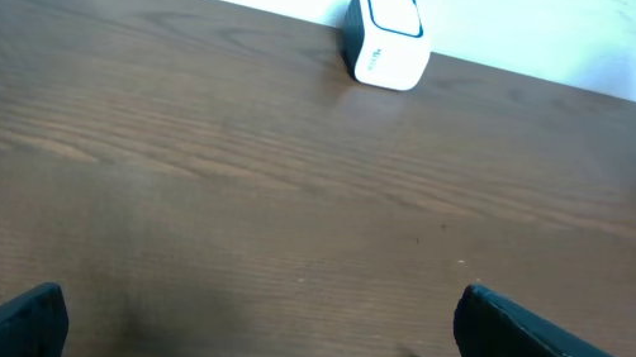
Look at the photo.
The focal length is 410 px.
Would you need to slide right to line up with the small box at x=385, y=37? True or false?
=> true
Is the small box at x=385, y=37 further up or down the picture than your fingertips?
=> up
